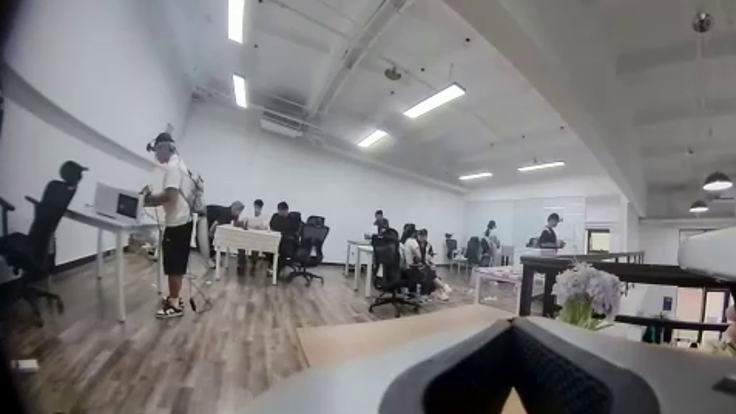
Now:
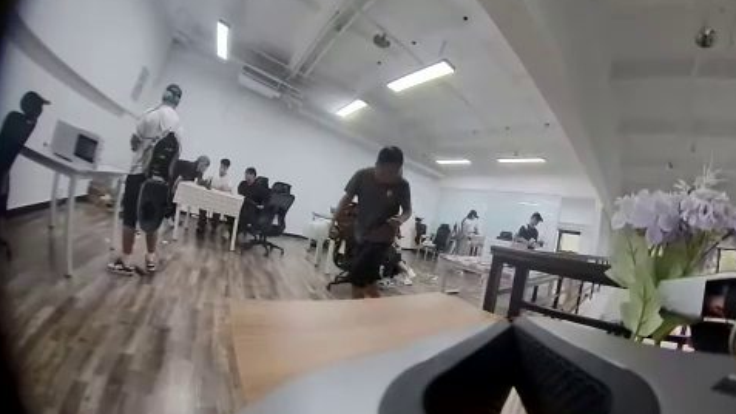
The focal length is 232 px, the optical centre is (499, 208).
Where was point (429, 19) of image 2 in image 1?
[433, 45]
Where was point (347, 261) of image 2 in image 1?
[387, 283]
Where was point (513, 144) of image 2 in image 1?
[530, 152]
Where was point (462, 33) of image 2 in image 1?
[467, 53]
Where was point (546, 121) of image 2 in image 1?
[561, 124]
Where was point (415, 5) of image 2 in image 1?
[418, 34]
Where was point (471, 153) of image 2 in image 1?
[491, 166]
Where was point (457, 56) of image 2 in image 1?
[465, 77]
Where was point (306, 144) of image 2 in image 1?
[333, 177]
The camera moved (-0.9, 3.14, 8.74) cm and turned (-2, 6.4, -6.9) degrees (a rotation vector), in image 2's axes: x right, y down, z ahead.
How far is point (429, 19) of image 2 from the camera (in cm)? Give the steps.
In image 1: (433, 45)
Lens distortion: too large to triangulate
Depth by eye ≈ 231.4 cm
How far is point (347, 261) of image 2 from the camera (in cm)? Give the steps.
In image 1: (387, 283)
Lens distortion: too large to triangulate
Depth by eye ≈ 233.3 cm
